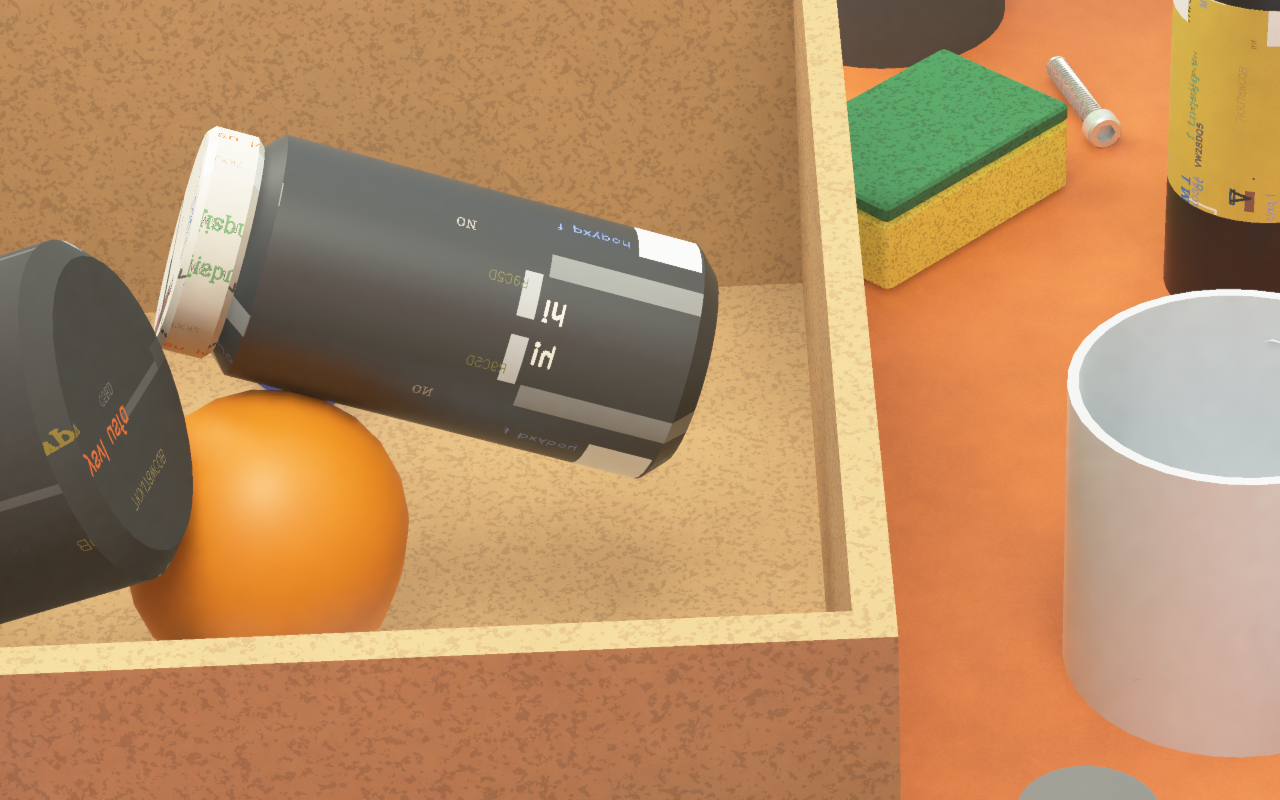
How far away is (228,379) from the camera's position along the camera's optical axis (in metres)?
1.149

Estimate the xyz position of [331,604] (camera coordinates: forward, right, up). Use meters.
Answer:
(0.929, -0.079, -0.053)

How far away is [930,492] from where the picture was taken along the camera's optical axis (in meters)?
1.085

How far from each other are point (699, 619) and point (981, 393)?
14.64 inches

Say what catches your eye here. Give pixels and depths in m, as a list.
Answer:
- jar (438, 302): 0.930 m
- sponge (947, 160): 1.177 m

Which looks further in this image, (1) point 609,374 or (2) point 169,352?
(2) point 169,352

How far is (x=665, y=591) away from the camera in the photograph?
1.048 meters

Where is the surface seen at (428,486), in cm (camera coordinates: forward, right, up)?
(109.6, -6.4, -2.6)

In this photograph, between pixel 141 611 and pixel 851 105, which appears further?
pixel 851 105

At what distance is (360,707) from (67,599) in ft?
0.466

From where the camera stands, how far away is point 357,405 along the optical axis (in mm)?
952

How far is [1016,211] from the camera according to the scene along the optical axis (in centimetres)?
120.5

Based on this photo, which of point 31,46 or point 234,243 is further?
point 31,46

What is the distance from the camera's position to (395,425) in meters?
1.123

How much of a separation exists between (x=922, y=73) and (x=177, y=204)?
0.845ft

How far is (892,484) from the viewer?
109.0 centimetres

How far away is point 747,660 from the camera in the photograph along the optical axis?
765mm

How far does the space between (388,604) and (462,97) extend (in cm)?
23.8
